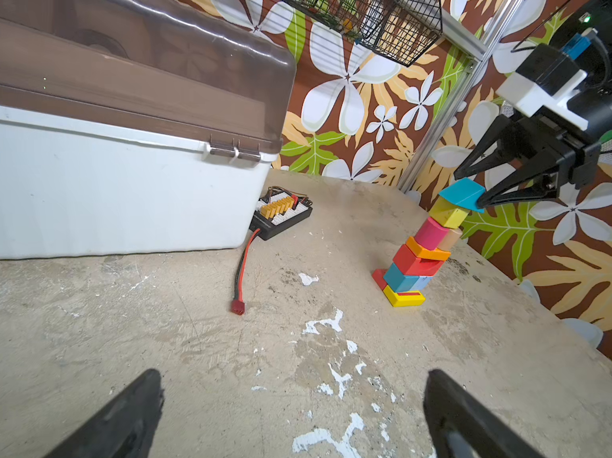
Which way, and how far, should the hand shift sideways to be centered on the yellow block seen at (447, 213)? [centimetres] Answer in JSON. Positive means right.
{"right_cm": 19.4}
